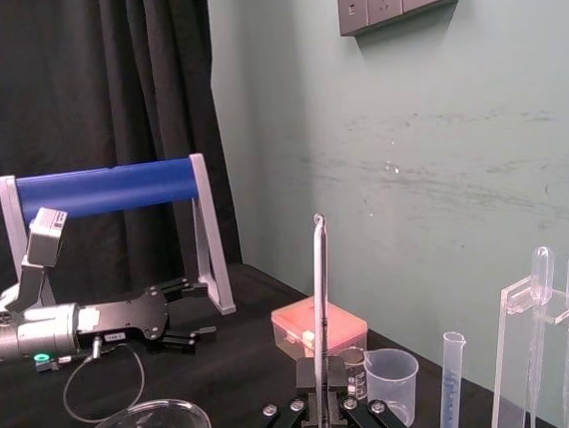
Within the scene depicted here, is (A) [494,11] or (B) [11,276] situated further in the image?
(B) [11,276]

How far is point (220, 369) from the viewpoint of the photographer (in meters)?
0.534

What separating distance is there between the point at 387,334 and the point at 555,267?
0.463 metres

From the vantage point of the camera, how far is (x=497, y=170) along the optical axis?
25.43 inches

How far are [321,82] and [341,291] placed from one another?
0.560 meters

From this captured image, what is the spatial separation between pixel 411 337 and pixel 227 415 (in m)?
0.583

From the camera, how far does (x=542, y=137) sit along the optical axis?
0.577 meters

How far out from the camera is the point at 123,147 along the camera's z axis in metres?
1.110

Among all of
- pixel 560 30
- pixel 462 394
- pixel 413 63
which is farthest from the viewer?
pixel 413 63

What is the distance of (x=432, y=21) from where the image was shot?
27.33 inches

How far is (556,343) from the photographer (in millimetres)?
593

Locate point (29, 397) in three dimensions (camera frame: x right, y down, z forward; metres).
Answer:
(-0.336, 0.241, 0.515)

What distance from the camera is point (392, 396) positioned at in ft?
1.262

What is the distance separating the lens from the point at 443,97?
0.705 meters

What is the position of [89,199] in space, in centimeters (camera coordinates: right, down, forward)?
(-29.8, -2.2, 60.8)

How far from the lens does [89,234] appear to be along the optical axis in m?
1.171

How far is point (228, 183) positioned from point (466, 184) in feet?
1.978

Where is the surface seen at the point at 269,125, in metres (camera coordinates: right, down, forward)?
(-0.048, -0.276, 1.243)

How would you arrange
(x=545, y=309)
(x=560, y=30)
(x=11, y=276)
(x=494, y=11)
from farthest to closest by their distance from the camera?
(x=11, y=276), (x=494, y=11), (x=560, y=30), (x=545, y=309)

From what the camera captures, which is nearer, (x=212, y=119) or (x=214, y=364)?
(x=214, y=364)

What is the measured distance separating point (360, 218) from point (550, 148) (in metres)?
0.459

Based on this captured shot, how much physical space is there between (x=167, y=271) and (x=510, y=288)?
107.1cm

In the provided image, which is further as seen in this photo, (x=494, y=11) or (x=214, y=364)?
(x=494, y=11)
